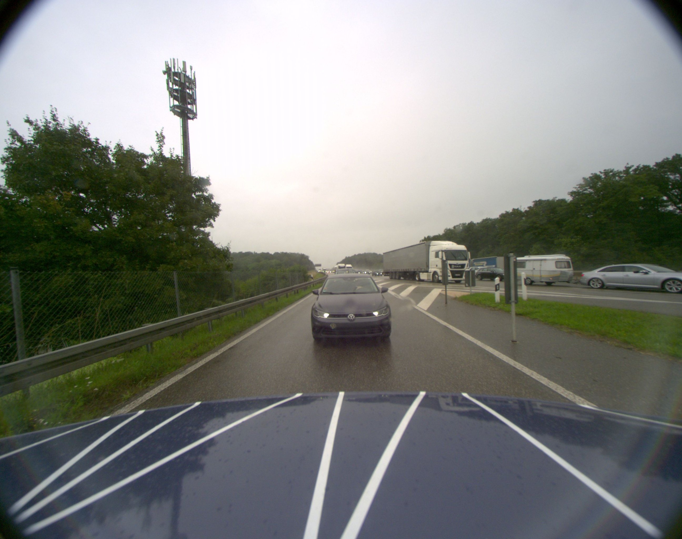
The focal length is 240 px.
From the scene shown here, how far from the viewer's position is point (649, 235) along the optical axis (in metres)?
60.6

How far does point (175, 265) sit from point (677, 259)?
92347 millimetres

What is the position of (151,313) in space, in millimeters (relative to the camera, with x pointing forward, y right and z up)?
(6977, -5570, -1214)

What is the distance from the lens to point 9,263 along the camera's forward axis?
571cm

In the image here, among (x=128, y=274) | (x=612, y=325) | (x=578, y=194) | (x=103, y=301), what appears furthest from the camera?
(x=578, y=194)

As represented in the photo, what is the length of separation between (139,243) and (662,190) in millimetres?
99326

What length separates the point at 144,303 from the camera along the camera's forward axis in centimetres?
713

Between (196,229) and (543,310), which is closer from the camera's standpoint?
(543,310)

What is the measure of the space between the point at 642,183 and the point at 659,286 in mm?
77089

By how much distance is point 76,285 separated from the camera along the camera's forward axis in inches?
233

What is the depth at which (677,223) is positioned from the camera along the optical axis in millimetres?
67182

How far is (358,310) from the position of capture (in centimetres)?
531

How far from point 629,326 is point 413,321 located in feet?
15.7

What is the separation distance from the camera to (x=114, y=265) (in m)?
7.07

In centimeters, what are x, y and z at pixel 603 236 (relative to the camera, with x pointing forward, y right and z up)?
(5811, 6339, 868)

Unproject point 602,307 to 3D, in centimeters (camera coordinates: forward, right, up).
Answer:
(764, 831, -114)

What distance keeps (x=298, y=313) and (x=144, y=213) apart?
245 inches

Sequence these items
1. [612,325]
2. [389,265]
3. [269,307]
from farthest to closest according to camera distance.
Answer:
[389,265], [269,307], [612,325]

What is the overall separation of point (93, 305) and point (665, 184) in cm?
10675

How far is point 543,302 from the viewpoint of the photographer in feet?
29.7

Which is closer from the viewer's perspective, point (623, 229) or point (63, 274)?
point (63, 274)

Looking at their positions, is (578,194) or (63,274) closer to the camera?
(63,274)

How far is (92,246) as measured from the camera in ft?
23.3
